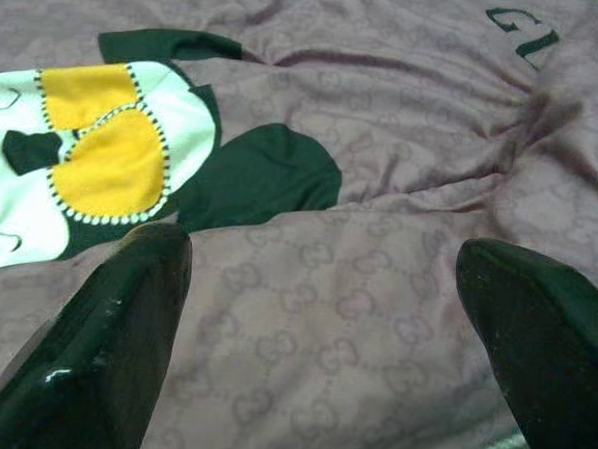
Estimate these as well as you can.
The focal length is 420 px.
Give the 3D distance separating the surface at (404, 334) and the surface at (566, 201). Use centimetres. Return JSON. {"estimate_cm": 9.6}
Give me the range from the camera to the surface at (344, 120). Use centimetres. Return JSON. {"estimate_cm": 27.9}
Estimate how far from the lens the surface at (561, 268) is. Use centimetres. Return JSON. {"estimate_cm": 7.5}
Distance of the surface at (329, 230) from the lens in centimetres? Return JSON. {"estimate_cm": 20.6}
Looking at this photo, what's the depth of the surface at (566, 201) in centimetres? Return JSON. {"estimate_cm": 18.6}
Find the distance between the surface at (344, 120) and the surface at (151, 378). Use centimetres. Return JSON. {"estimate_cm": 23.1}
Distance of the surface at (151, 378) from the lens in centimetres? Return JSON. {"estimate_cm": 7.7}
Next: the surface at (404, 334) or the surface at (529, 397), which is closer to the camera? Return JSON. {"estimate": "surface at (529, 397)"}
